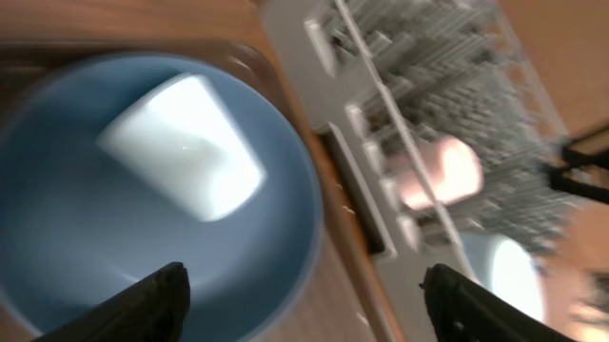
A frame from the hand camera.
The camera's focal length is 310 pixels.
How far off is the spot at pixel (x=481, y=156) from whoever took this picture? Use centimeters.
53.5 centimetres
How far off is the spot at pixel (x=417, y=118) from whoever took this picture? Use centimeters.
44.8 centimetres
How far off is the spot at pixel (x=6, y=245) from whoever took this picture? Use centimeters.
15.6 centimetres
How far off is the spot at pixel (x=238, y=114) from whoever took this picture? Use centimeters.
27.0 centimetres
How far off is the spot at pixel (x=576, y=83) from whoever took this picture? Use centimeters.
65.8 centimetres
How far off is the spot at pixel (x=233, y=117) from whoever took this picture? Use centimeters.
27.1 centimetres
